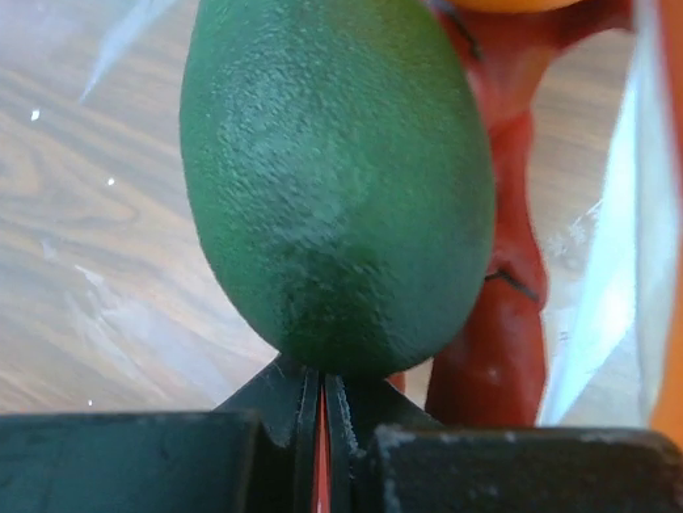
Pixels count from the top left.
Depth to point 85,127, please. Tell me briefly. 13.5 in or so.
Tell me the distance between the camera and the green fruit at 336,167. Tell me briefly. Approximately 3.2 in.
How far is point 219,438 to the green fruit at 336,167? Tell me briefly. Roughly 2.2 in in a straight line.
Order point 362,396 and point 155,180 by distance to the camera: which is closest? Tell me briefly. point 362,396
From the camera's point of view, how much farther is point 5,322 than point 245,225? Tell me briefly. 10.3 in.
From the camera, how far is point 219,438? Tell me briefly. About 1.3 in from the camera.
Looking at this photo, what's the depth of point 147,246? Tell me briefly. I'd say 12.6 in.
